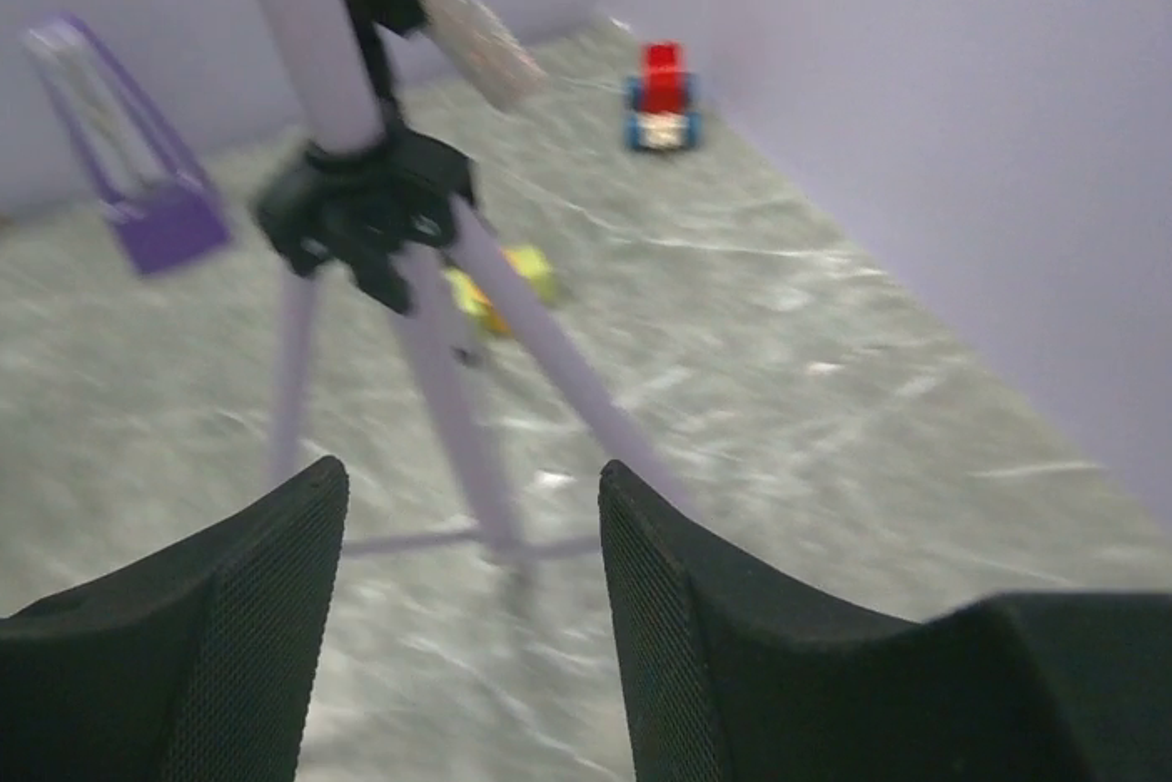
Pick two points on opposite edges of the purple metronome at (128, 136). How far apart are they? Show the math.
Physical size ≈ 7.4 cm
Edges: (81, 160), (164, 118)
Size in the image = √((164 - 81)² + (160 - 118)²) = 93 px
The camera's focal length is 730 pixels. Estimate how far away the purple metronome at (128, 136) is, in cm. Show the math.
Depth = focal length × physical size / size in the image = 730 × 7.4 / 93 = 58.1 cm
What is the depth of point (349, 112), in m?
0.190
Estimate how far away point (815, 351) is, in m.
0.489
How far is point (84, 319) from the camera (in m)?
0.630
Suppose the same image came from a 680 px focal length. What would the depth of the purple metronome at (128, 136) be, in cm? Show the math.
Depth = focal length × physical size / size in the image = 680 × 7.4 / 93 = 54.1 cm
